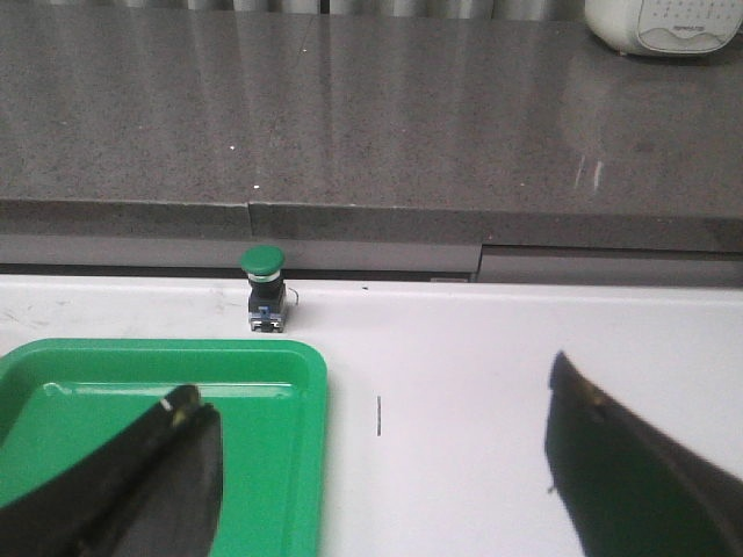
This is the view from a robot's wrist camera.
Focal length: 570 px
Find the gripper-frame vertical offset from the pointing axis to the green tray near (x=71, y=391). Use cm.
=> It's 19.1 cm down in the gripper's frame.
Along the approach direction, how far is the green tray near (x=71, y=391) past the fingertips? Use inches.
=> About 12.0 in.
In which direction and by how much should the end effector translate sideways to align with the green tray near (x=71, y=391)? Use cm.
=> From here, 24.7 cm to the left.
